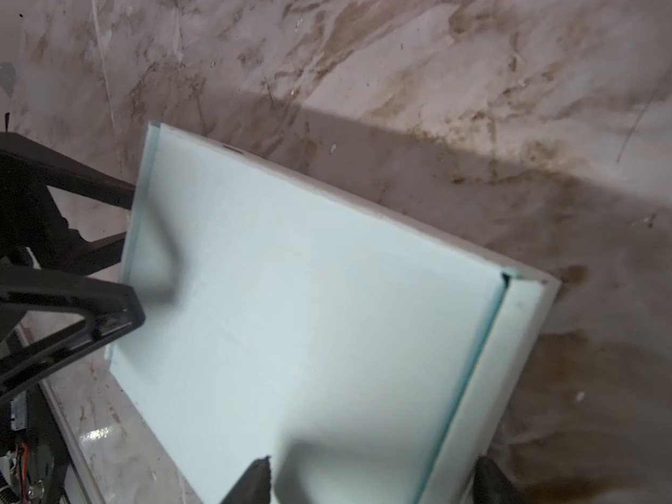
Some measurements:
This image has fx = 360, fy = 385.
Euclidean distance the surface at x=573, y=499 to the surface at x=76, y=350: 15.6cm.
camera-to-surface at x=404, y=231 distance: 8.2cm.
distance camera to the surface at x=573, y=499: 8.6cm.
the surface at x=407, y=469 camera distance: 7.7cm.
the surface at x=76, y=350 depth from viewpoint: 12.7cm.
